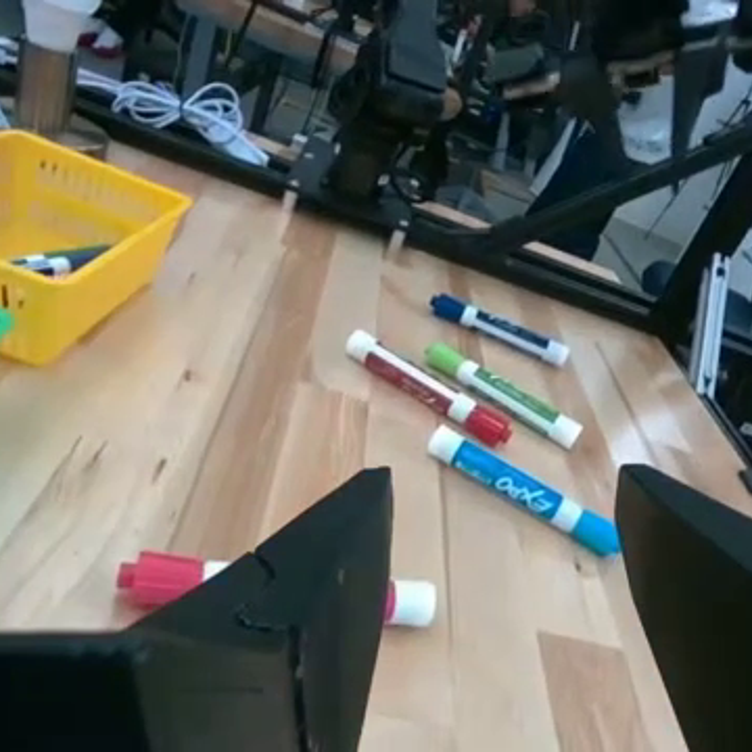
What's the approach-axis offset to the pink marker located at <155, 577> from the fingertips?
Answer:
108 mm
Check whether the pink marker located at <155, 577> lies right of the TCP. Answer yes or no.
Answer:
no
